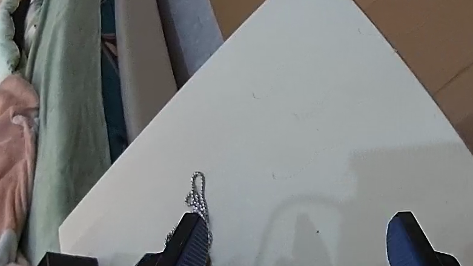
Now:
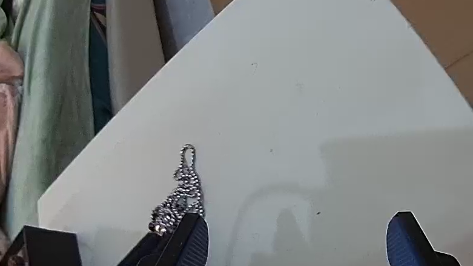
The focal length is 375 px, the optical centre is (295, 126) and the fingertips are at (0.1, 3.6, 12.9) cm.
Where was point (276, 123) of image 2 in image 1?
[277, 147]
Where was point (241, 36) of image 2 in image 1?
[244, 66]
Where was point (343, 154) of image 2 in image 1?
[342, 172]
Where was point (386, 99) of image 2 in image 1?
[376, 122]
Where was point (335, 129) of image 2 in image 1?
[333, 147]
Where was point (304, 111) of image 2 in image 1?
[303, 135]
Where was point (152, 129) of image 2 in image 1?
[166, 155]
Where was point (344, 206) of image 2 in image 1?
[345, 222]
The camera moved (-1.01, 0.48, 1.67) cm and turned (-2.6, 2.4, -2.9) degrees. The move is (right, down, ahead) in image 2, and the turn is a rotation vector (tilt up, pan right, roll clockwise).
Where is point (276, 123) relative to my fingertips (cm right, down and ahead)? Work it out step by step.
In image 1: (277, 147)
Lens distortion: small
Corrected for the turn = (277, 147) rotated by (2.6, -2.4, 2.9) degrees = (261, 129)
Disparity in x = 261 - 276 = -15 px
Pixels from centre = 261 - 295 = -34 px
Depth = (focal length * move right - pixels from centre * move ahead) / disparity = (375 * (-1.01) - (-34) * 1.67) / (-15) = (-378.75 - (-56.78)) / (-15) = -321.97 / (-15) = 21.5 cm
Right of the camera = (x - centre x) * depth / focal length = (276 - 295) * 21.5 / 375 = -1.1 cm
Down from the camera = (y - centre y) * depth / focal length = (123 - 126) * 21.5 / 375 = -0.2 cm
Offset = (right, down, depth) - fingertips = (-1.1, -0.2, 21.5) - (0.1, 3.6, 12.9) = (-1.2, -3.8, 8.6) cm
Between the fingers? no
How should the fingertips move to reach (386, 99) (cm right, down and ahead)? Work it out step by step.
In image 1: (376, 122)
Lens distortion: small
Corrected for the turn = (376, 122) rotated by (2.6, -2.4, 2.9) degrees = (360, 109)
Disparity in x = 360 - 386 = -26 px
Pixels from centre = 360 - 295 = 65 px
Depth = (focal length * move right - pixels from centre * move ahead) / disparity = (375 * (-1.01) - 65 * 1.67) / (-26) = (-378.75 - 108.55) / (-26) = -487.3 / (-26) = 18.7 cm
Right of the camera = (x - centre x) * depth / focal length = (386 - 295) * 18.7 / 375 = 4.5 cm
Down from the camera = (y - centre y) * depth / focal length = (99 - 126) * 18.7 / 375 = -1.3 cm
Offset = (right, down, depth) - fingertips = (4.5, -1.3, 18.7) - (0.1, 3.6, 12.9) = (4.4, -4.9, 5.8) cm
Between the fingers? no
